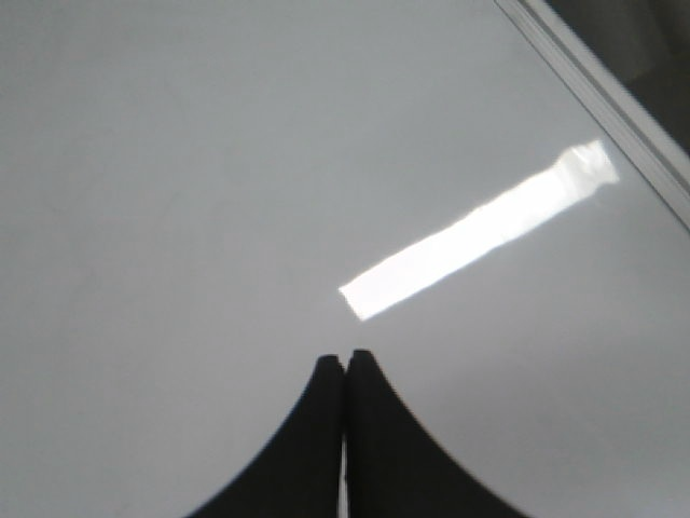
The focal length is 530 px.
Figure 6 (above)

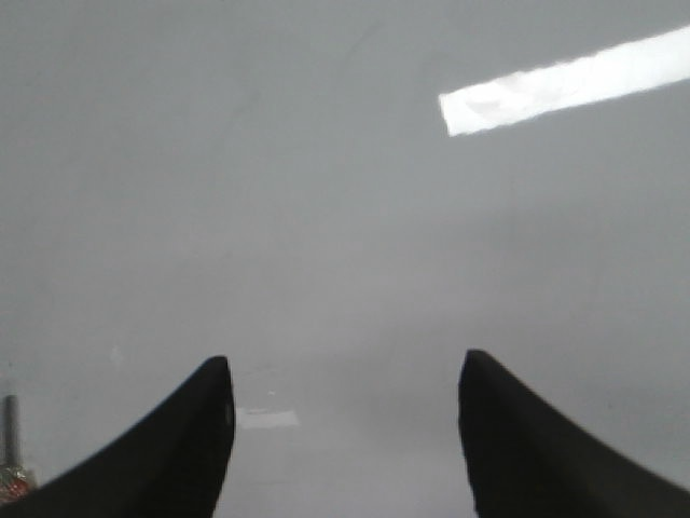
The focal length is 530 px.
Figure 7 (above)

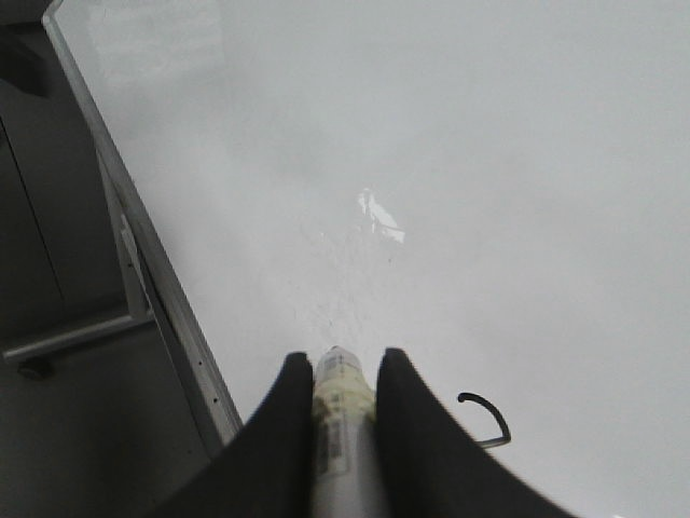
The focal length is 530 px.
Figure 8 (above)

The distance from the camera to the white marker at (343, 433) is ninety millimetres.
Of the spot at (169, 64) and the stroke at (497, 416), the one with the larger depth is the spot at (169, 64).
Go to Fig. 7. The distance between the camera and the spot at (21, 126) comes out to three hundred ninety-six millimetres.
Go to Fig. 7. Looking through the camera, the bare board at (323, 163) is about two hundred seventy-seven millimetres away.
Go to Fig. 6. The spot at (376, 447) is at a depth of seventy-eight millimetres.
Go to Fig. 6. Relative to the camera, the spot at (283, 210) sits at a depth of three hundred twenty-one millimetres.
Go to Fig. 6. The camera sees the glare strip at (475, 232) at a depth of two hundred seventy-five millimetres.
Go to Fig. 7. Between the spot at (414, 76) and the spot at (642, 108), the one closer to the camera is the spot at (642, 108).
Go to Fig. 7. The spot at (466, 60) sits two hundred fifty millimetres from the camera.
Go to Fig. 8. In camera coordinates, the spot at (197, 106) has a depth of four hundred seventy-two millimetres.
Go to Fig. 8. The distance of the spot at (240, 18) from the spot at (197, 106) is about eighty-seven millimetres.
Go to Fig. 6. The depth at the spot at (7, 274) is four hundred four millimetres.
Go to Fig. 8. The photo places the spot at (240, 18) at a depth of four hundred seventy-three millimetres.
